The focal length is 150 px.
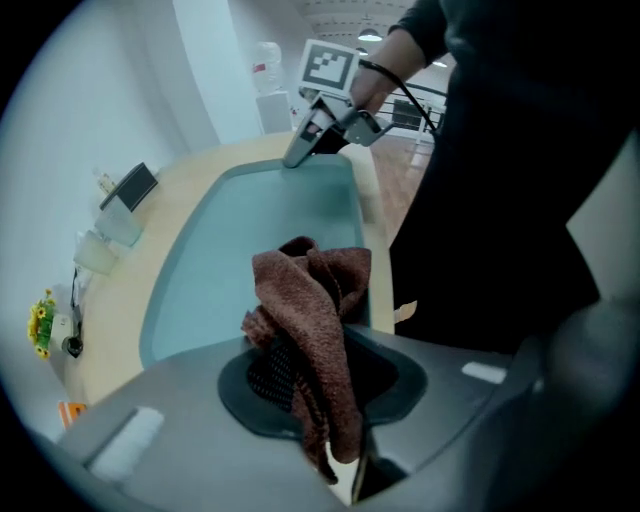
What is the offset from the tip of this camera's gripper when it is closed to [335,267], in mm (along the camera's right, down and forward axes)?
(4, -42, 7)

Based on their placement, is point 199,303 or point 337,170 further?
point 337,170

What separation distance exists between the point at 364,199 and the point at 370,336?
0.17 m

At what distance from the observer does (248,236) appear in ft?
0.56

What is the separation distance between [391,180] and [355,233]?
5.277 feet

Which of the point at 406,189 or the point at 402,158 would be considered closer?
the point at 406,189

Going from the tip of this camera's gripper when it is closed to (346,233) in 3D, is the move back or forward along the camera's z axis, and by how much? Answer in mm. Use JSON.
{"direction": "forward", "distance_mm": 55}

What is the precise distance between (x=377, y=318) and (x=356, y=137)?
240 mm

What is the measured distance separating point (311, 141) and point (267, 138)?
27.5cm

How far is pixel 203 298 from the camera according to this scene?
134 millimetres

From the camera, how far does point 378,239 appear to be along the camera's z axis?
0.16 meters

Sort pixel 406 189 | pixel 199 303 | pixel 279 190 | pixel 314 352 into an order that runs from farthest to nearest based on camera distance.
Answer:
1. pixel 406 189
2. pixel 279 190
3. pixel 199 303
4. pixel 314 352

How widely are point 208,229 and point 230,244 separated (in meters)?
0.06

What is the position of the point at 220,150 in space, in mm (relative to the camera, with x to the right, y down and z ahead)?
(-319, -329, 372)

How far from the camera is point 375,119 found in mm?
168

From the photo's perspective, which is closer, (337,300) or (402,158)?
(337,300)

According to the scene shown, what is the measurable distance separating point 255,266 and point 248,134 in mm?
1370

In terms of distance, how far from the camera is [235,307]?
12.8 centimetres

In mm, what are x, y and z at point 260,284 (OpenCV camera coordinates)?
(-43, 22, 103)

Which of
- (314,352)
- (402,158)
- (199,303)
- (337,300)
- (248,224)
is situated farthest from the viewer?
(402,158)

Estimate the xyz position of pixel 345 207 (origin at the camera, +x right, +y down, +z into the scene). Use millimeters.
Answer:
(32, -59, 186)

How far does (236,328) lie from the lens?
0.12 m

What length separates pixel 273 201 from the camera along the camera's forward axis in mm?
200

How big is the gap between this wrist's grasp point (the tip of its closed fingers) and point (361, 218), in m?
0.11

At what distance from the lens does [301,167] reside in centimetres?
24.1

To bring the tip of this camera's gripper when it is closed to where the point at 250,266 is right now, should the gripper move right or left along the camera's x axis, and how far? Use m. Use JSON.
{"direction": "left", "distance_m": 0.082}

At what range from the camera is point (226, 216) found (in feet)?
0.64
